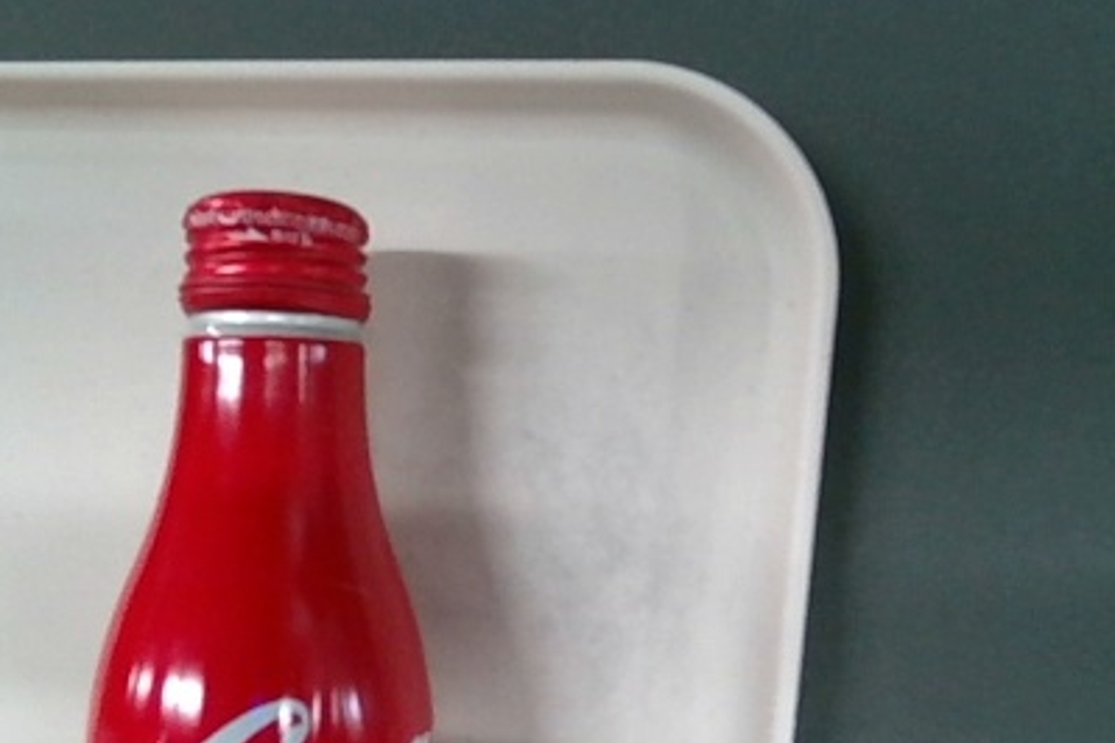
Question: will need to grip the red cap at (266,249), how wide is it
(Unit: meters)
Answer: 0.016m

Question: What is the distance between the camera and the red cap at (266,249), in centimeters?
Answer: 14.8cm

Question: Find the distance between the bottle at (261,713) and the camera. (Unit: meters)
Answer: 0.138m

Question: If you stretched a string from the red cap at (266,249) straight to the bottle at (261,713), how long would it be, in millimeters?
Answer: 63mm

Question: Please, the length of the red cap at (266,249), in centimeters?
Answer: 2.5cm

